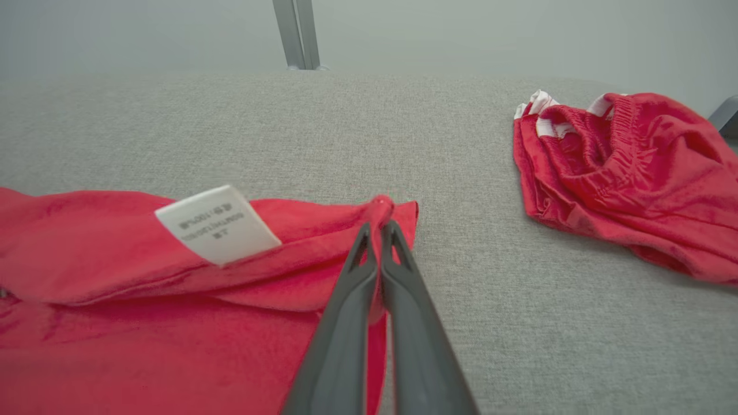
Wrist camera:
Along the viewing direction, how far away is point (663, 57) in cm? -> 55.1 cm or so.
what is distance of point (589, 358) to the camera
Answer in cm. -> Around 14.5 cm.
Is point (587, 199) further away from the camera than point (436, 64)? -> no
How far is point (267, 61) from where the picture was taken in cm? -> It's about 64.0 cm away.
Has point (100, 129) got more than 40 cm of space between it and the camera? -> no
